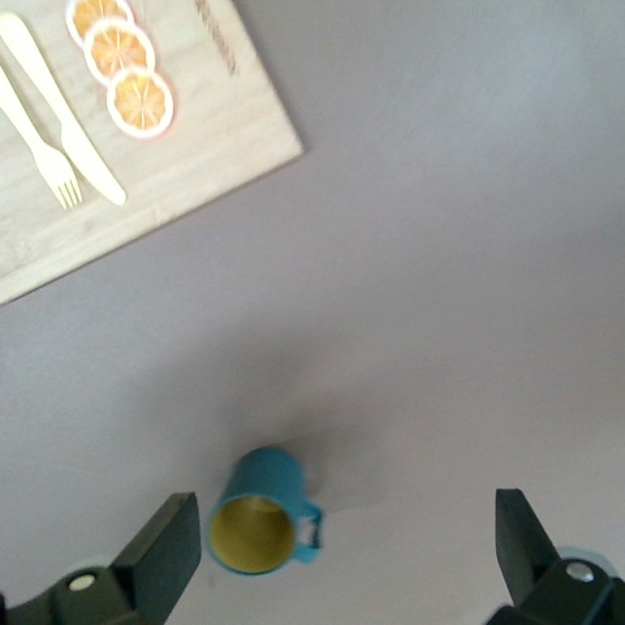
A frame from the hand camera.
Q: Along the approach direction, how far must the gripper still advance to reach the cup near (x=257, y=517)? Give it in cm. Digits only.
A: 32.6
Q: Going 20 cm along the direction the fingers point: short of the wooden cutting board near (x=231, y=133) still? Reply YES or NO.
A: YES
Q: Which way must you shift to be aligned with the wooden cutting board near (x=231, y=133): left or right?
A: left
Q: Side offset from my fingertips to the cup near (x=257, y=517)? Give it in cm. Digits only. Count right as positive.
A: -11.1
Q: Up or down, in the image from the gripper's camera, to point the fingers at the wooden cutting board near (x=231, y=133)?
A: up
